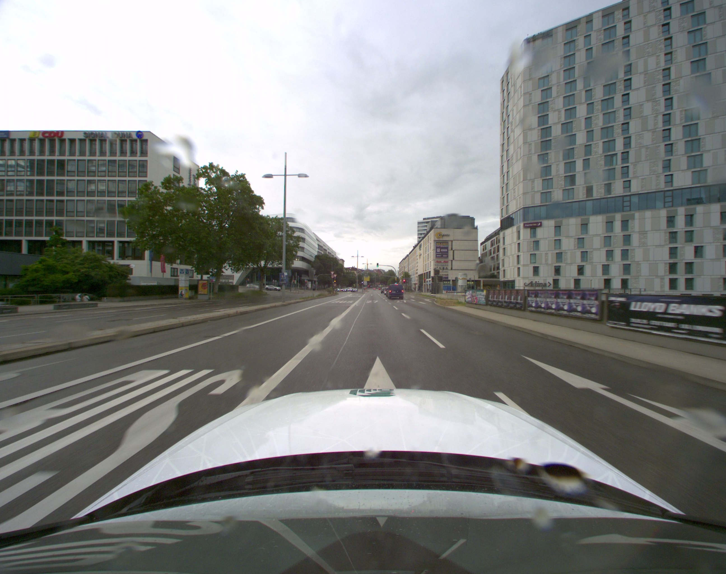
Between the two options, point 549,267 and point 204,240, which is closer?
point 204,240

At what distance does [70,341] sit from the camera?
7393 mm

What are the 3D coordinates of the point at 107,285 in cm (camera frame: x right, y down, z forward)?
(-3428, 0, 3573)

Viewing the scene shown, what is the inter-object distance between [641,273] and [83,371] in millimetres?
75615

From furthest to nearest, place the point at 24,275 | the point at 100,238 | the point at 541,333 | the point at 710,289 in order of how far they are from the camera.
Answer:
1. the point at 710,289
2. the point at 100,238
3. the point at 24,275
4. the point at 541,333

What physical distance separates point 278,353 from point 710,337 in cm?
893

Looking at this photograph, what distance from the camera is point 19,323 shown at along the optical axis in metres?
13.6

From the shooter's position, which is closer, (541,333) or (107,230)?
(541,333)

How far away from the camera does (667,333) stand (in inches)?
237

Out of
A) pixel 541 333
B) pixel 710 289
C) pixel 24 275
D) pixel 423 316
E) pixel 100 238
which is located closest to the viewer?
pixel 541 333

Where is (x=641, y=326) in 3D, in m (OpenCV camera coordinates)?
(6.64, 0.98, 6.60)

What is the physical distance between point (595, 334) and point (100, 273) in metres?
47.2

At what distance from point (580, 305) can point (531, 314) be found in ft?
9.50

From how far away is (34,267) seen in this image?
28.2m

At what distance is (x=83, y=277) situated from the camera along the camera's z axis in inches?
1272

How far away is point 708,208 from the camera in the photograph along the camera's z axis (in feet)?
160

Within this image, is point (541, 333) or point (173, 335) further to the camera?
point (173, 335)

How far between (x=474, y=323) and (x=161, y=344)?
36.7ft

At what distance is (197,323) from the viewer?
12.3 meters

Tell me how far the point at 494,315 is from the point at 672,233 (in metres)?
65.0

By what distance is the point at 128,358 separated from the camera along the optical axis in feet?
20.7

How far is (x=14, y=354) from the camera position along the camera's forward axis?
6170mm

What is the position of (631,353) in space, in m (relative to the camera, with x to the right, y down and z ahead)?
(5.55, 1.42, 5.73)
